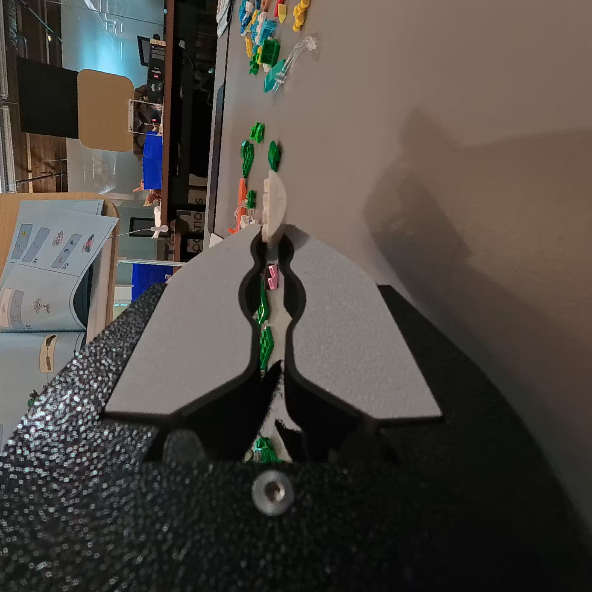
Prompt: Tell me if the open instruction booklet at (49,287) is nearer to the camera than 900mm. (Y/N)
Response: Y.

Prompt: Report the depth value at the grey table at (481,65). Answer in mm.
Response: That's 82mm.

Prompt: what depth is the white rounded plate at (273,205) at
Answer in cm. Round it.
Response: Estimated at 11cm.

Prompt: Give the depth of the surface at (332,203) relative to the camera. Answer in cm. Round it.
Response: Somewhere near 16cm.

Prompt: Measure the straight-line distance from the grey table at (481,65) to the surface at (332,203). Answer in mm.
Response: Roughly 82mm in a straight line.

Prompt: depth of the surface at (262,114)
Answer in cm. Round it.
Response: It's roughly 28cm from the lens.

